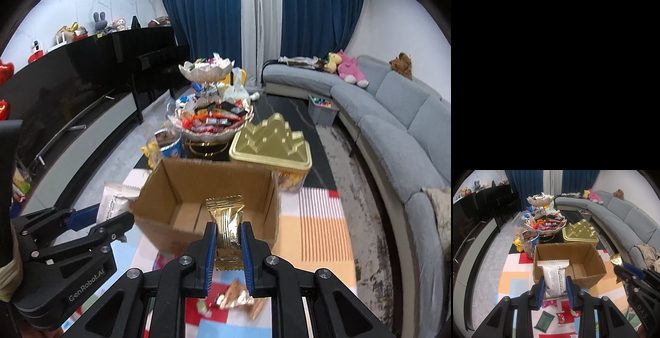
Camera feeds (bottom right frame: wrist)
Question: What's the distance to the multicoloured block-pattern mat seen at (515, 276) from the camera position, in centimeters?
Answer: Approx. 36.8cm

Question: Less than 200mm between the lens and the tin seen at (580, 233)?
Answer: Nope

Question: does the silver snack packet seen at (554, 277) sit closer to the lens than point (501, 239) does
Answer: Yep

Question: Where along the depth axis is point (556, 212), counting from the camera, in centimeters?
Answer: Approx. 69.4cm

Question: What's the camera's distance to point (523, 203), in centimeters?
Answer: Approx. 188.8cm

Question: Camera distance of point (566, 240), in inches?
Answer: Approx. 15.3in

